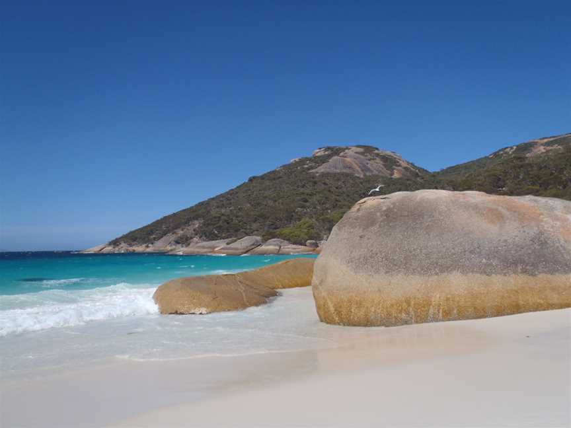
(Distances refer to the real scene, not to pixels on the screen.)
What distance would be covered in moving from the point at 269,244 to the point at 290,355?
5191 centimetres

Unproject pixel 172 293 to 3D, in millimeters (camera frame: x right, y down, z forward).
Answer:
(-2942, 2079, 11664)

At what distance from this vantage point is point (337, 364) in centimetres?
566

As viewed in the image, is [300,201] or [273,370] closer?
[273,370]

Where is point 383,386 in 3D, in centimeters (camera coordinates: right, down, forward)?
(100, 175, 454)

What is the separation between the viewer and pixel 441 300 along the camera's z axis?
25.0 feet

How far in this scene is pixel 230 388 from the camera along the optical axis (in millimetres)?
4941

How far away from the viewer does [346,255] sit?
27.2ft

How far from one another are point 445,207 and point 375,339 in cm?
291

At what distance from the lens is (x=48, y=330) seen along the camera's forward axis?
373 inches

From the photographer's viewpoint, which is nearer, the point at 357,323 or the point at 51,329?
the point at 357,323

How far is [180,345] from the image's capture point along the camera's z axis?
7531 millimetres

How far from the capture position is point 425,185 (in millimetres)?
75875

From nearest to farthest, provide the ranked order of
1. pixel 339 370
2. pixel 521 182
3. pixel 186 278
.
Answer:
pixel 339 370 < pixel 186 278 < pixel 521 182

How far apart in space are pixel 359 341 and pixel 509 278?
2.85 meters

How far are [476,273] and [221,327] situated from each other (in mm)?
4980

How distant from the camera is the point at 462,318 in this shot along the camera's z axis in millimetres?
7539

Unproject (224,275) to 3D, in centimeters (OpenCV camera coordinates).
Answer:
(-183, 183, 1334)

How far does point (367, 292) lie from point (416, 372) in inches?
120

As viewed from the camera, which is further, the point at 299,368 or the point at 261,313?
the point at 261,313

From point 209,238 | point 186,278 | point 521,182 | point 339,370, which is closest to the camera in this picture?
point 339,370

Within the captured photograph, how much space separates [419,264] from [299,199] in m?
70.4

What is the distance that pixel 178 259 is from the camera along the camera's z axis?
152 feet
